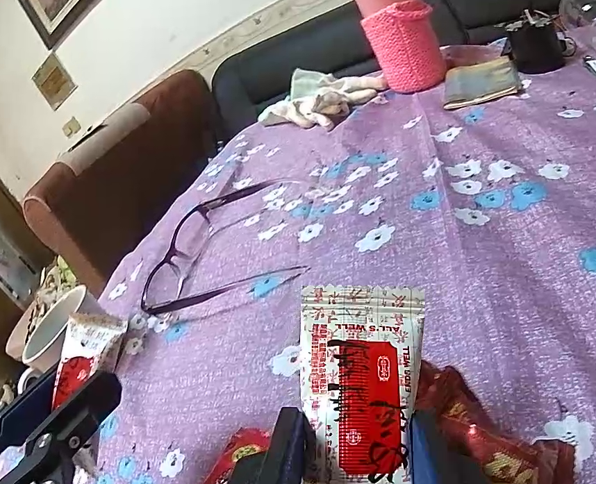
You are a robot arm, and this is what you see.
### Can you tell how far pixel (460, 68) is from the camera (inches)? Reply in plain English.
The estimated depth of pixel (460, 68) from the camera is 18.1 in.

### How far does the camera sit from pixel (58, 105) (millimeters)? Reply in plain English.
The estimated depth of pixel (58, 105) from the camera is 2217 mm.

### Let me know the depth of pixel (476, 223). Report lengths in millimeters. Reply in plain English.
Seen from the camera, pixel (476, 223) lies at a depth of 234 mm.

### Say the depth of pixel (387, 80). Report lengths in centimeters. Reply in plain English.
The z-distance from the camera to pixel (387, 80) is 51.9 cm.

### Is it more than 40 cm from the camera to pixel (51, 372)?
nope

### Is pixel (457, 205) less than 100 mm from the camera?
nope

